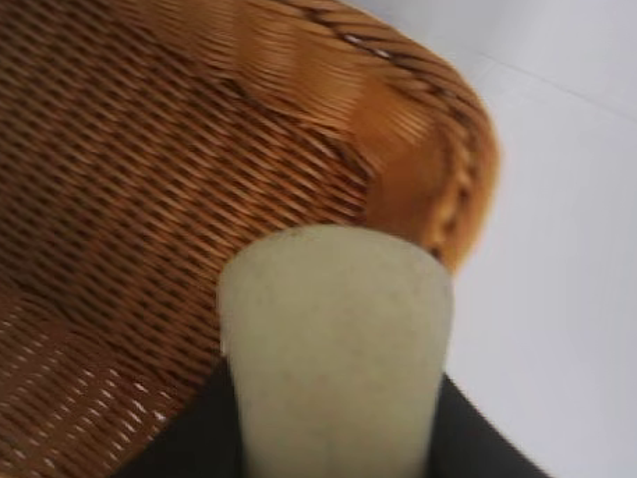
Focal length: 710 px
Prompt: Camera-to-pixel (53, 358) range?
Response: About 274 mm

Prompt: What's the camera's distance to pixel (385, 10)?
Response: About 297 mm

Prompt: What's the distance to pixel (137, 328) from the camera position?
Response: About 294 mm

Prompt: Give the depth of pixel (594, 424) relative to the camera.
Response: About 293 mm

